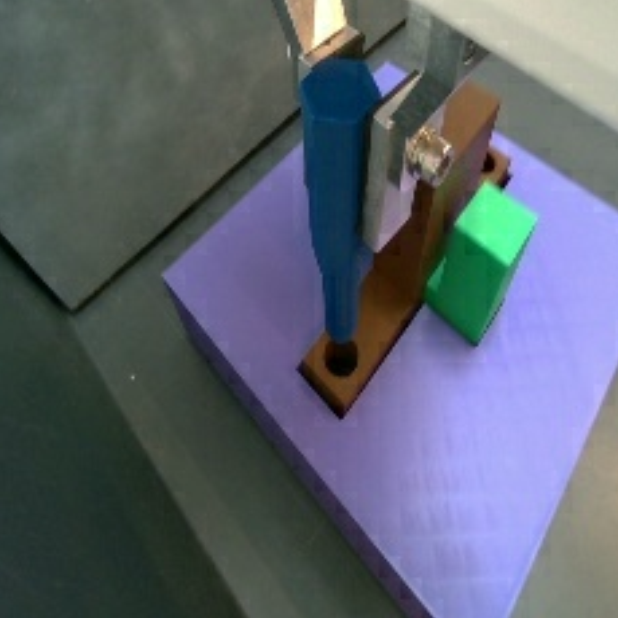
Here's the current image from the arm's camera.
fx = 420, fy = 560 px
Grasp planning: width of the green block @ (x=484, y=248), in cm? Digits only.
3.2
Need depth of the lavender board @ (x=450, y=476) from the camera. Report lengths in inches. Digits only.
8.1
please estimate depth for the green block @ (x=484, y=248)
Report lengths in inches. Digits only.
7.9
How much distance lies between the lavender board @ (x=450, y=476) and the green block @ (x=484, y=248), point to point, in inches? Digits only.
3.4
